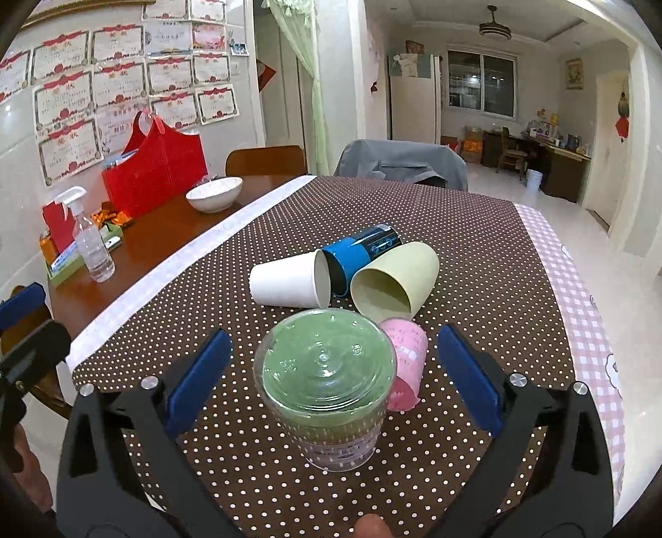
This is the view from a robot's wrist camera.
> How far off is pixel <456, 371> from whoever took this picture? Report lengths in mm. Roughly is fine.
89 millimetres
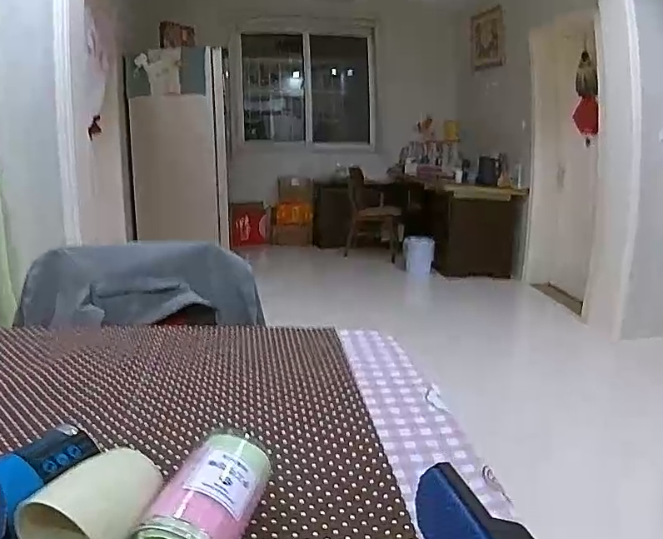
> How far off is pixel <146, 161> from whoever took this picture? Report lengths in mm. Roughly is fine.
3746 millimetres
